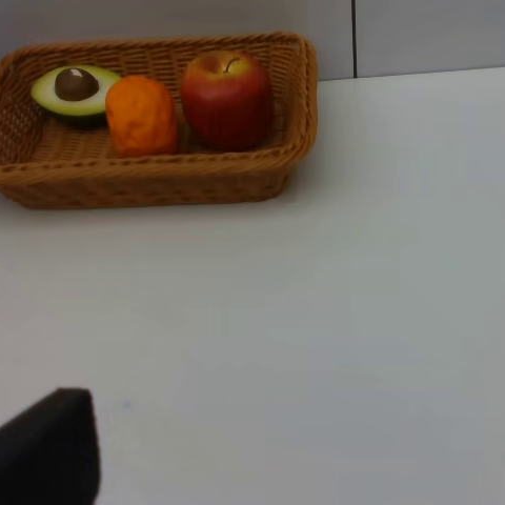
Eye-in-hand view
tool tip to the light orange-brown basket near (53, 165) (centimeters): 45
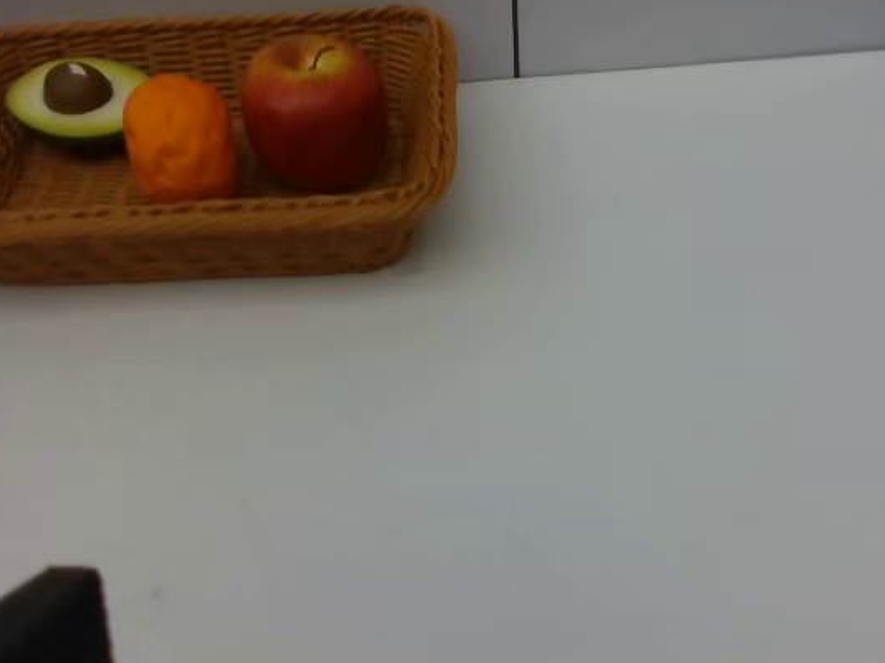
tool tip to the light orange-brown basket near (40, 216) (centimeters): 45
